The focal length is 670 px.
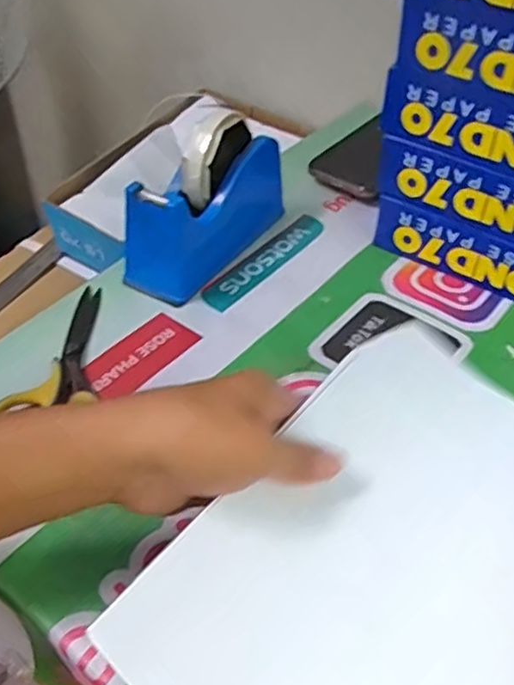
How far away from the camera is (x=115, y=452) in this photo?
294 millimetres

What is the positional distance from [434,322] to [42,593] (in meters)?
0.327

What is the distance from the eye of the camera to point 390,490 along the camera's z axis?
0.353 m

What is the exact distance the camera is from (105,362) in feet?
1.545

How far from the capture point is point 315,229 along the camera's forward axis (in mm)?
595

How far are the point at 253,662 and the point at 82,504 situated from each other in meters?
0.106

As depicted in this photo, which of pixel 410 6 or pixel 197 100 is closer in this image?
pixel 410 6

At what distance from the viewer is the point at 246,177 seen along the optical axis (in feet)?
1.770

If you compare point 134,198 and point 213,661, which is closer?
point 213,661

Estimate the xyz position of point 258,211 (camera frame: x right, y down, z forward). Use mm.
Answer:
(1, -114, 581)

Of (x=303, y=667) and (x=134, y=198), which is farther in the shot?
(x=134, y=198)

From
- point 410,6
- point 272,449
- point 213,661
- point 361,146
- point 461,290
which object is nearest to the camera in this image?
point 213,661

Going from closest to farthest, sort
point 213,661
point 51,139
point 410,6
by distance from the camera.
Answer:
point 213,661 → point 410,6 → point 51,139

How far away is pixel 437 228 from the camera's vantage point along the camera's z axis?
52.9cm

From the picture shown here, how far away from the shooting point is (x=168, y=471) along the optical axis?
0.980ft

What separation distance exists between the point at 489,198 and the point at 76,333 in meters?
0.319

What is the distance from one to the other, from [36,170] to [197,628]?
119.7 cm

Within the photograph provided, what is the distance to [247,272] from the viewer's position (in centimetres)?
54.8

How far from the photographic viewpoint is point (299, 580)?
1.018ft

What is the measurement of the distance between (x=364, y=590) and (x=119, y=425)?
141 millimetres

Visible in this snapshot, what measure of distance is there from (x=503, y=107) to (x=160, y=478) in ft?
1.105

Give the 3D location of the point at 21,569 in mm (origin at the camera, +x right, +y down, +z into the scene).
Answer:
(-130, 125, 367)

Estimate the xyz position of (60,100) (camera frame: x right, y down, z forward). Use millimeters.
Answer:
(-340, -418, 1166)
